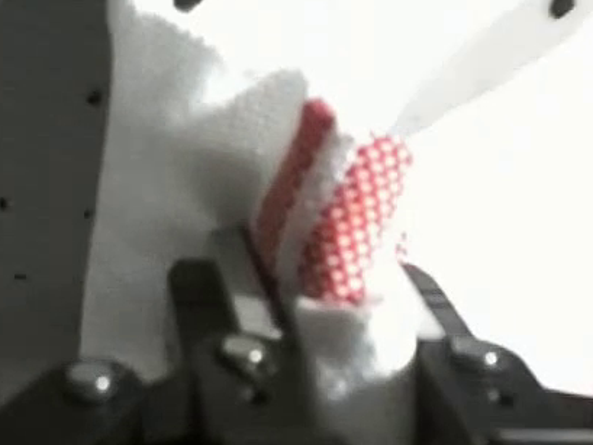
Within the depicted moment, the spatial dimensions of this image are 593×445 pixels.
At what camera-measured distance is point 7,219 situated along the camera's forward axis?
0.280 metres

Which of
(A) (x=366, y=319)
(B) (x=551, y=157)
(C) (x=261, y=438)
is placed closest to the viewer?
(C) (x=261, y=438)

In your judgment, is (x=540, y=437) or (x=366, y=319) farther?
(x=366, y=319)

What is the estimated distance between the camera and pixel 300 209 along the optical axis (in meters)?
0.148

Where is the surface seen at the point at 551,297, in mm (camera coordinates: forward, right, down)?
(182, 40, 12)

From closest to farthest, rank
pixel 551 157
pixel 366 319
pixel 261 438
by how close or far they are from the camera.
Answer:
1. pixel 261 438
2. pixel 366 319
3. pixel 551 157

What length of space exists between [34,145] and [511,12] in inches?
5.28

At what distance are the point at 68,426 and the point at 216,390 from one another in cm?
1.9

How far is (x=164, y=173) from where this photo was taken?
0.534 ft

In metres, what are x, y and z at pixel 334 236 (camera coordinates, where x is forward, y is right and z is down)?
(0.143, 0.005, 0.002)

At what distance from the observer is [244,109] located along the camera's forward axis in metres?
0.156

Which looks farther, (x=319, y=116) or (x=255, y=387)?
(x=319, y=116)

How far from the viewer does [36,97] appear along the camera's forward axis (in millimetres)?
264

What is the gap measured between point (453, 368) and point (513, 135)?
5.7cm

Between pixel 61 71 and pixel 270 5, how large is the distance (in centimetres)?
10.4

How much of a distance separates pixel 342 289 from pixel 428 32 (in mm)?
57

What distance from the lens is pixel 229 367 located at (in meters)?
0.127

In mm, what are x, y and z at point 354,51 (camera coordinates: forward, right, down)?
(175, 9, -28)

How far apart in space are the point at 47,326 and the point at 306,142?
16.9 centimetres

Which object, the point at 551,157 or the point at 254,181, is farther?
the point at 551,157

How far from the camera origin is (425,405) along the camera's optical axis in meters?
0.134

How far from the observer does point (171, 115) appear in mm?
160

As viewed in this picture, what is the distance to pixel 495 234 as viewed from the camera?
17.8 centimetres
